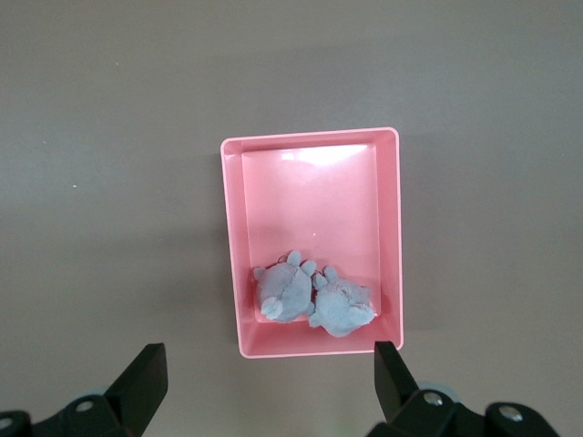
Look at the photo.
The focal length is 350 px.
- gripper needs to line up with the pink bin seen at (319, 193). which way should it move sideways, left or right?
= right
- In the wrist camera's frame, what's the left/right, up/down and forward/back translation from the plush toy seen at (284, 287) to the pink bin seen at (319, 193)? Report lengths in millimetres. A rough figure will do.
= right 56, up 147, forward 43
